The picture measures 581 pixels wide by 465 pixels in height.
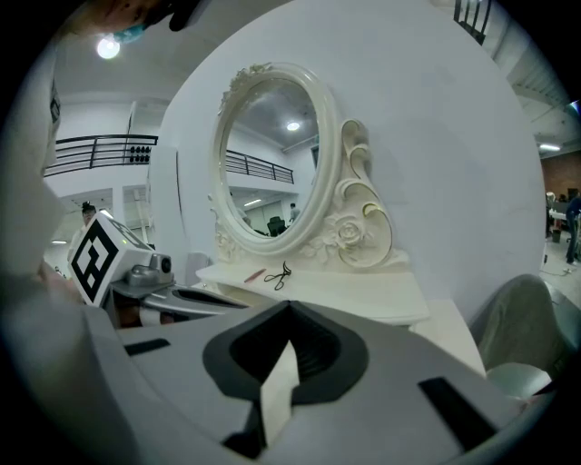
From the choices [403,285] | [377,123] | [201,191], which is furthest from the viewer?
[201,191]

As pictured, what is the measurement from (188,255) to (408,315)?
4.424 ft

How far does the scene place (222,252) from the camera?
0.561 metres

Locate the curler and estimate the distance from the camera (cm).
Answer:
[282, 275], 32.7 cm

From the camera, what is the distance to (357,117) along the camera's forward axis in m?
0.236

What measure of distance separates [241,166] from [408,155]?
0.525 meters

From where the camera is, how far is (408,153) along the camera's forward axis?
20.6 centimetres

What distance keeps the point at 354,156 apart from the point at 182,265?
1.382 m

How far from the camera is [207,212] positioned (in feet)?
2.318

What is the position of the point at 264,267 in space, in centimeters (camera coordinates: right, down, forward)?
(-9.4, 10.9, 43.8)

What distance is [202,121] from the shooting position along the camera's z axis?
24.35 inches

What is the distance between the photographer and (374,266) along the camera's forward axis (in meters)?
0.257

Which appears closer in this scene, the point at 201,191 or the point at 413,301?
the point at 413,301

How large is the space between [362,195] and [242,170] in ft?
1.454

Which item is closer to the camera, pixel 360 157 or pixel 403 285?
pixel 403 285

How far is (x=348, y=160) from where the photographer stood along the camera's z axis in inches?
9.70

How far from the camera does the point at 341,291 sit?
0.237 metres

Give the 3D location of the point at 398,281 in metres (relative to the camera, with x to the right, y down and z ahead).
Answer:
(0.198, 0.087, 0.212)

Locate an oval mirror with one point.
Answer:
[272, 154]
